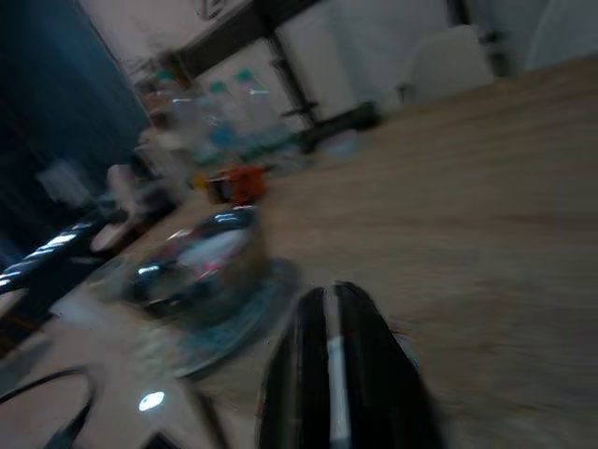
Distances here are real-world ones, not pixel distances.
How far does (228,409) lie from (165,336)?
15.0 centimetres

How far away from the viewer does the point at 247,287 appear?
388 millimetres

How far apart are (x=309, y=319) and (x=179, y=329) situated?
336 mm

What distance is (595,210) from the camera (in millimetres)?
289

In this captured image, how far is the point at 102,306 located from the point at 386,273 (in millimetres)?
482

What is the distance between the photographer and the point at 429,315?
0.915 ft

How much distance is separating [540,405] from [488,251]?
0.136m

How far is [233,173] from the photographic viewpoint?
26.40 inches

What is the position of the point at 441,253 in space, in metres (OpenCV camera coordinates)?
(0.124, 0.029, 0.331)

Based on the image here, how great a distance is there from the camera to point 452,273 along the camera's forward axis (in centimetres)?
30.4

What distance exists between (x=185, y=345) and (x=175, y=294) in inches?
2.75

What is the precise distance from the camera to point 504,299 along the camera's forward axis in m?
0.260

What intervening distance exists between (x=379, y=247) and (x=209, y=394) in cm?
21.0

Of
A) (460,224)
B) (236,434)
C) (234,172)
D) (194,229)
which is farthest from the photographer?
(234,172)

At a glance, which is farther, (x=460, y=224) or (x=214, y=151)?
(x=214, y=151)

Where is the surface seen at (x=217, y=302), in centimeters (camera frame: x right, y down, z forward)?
(-8.2, 8.1, 36.8)

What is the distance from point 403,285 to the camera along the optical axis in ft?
1.051

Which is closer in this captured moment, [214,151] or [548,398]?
[548,398]

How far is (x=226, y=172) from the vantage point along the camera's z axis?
26.99 inches

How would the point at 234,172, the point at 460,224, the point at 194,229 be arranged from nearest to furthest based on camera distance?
the point at 460,224
the point at 194,229
the point at 234,172

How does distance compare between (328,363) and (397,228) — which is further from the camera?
(397,228)

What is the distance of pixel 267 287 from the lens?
0.406m

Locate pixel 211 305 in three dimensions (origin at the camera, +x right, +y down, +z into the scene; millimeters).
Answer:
(-87, 84, 367)
